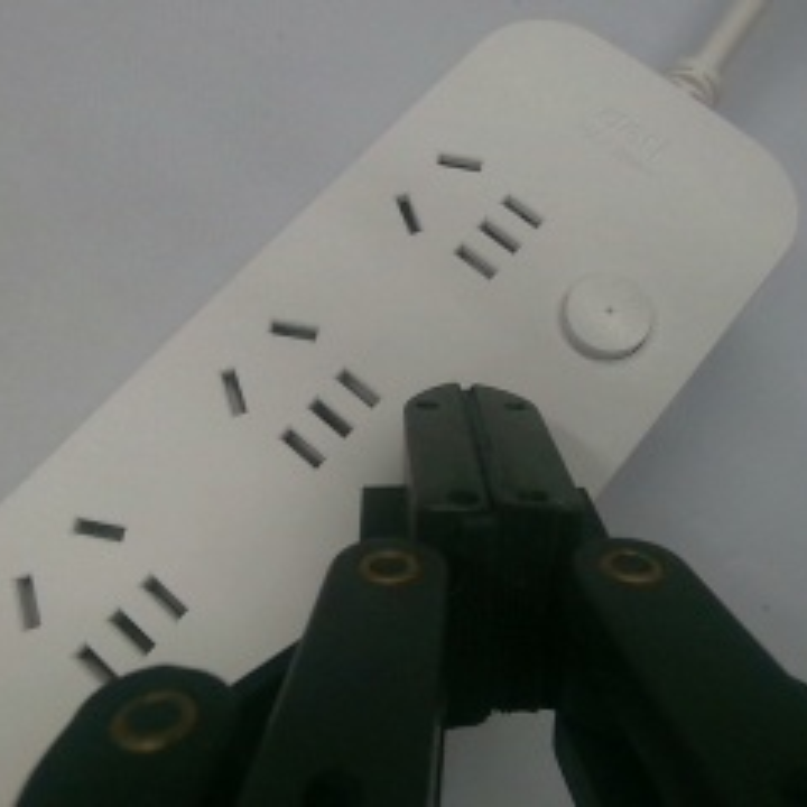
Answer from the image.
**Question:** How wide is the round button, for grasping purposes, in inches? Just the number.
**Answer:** 0.6

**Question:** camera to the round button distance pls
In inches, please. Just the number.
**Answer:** 4.6

